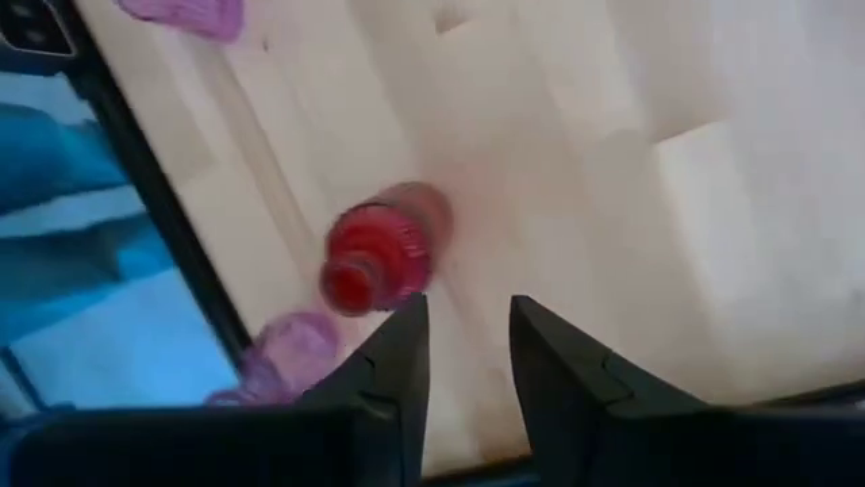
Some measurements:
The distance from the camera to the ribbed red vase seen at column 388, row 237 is 200 millimeters.
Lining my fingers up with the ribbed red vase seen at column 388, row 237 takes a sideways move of 30 millimeters left.
